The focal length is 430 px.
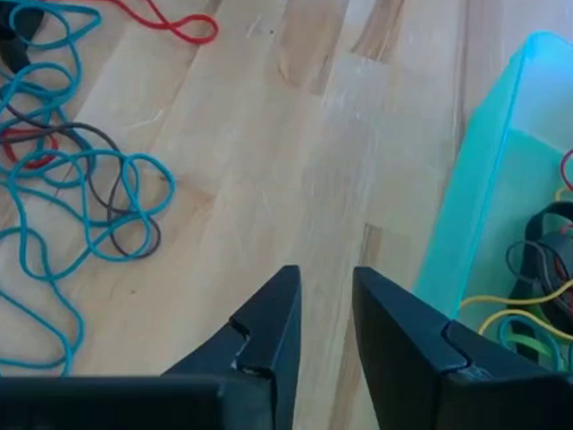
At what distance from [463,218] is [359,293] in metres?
0.139

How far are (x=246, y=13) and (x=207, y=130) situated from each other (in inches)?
4.02

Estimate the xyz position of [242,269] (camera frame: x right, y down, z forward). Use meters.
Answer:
(-0.023, 0.029, 0.229)

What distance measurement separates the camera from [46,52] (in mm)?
256

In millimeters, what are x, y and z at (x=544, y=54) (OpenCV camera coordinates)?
(159, -99, 261)

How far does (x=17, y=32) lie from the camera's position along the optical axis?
0.793ft

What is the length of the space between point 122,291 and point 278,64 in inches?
6.89

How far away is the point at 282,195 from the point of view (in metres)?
0.251

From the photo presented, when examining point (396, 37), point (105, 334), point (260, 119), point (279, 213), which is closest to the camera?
point (105, 334)

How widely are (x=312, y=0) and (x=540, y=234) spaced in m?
0.227

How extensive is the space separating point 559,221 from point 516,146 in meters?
0.064

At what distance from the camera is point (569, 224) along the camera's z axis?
0.868 feet

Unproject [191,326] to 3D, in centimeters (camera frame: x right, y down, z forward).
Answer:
(-4.7, 5.5, 21.3)

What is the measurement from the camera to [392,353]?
7.9 centimetres

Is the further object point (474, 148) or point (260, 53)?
point (260, 53)

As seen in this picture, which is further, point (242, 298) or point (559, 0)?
point (559, 0)

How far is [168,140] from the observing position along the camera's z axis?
0.250 meters

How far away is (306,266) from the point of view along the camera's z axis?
23.7cm

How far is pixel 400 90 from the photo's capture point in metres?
0.302

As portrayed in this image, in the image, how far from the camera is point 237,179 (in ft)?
0.817

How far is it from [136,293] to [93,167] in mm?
73

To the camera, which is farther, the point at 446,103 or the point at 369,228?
the point at 446,103

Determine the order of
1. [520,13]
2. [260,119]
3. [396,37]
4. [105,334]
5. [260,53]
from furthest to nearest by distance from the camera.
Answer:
[520,13]
[396,37]
[260,53]
[260,119]
[105,334]
